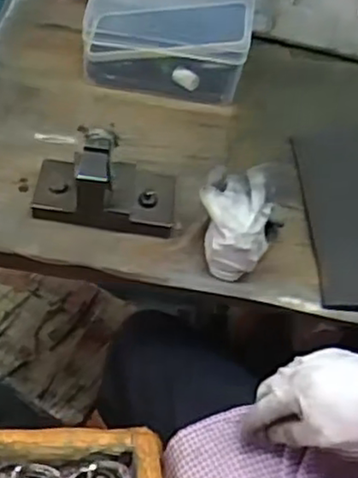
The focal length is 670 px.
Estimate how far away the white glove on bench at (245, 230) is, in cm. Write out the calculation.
Endpoints: (237, 172), (237, 281)
Physical span ≈ 9.9 cm
Span in pixels = 281 − 172 = 109 px
Distance from the camera = focal length × physical span ÷ span in pixels = 670 × 9.9 ÷ 109 = 60.9 cm
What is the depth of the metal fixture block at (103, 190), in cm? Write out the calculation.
Endpoints: (35, 183), (176, 183)
Physical span ≈ 13.2 cm
Span in pixels = 176 − 35 = 141 px
Distance from the camera = focal length × physical span ÷ span in pixels = 670 × 13.2 ÷ 141 = 62.7 cm
